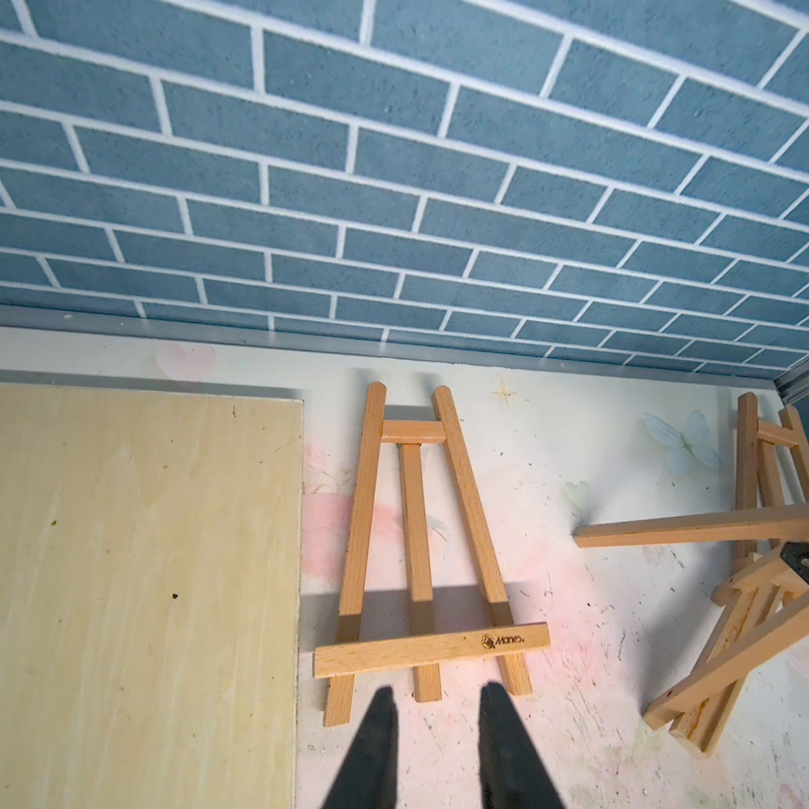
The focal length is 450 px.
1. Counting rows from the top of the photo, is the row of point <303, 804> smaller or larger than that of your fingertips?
The row number is larger for point <303, 804>.
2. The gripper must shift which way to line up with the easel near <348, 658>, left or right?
It's left for the easel near <348, 658>.
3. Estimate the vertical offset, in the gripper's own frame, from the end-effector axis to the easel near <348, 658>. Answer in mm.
The TCP, moving up or down in the gripper's own frame to center on the easel near <348, 658>, needs to go 201 mm down.
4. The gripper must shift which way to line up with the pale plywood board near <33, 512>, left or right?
It's left for the pale plywood board near <33, 512>.
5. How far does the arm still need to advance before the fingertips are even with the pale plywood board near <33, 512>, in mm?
The pale plywood board near <33, 512> is 218 mm ahead.
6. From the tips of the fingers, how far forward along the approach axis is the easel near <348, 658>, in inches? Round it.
The easel near <348, 658> is 7 in ahead.
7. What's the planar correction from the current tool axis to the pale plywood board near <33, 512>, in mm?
The alignment correction needed for the pale plywood board near <33, 512> in the tool frame is 306 mm left and 116 mm down.
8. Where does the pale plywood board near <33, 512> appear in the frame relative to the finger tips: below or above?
In the frame, the pale plywood board near <33, 512> is above the finger tips.
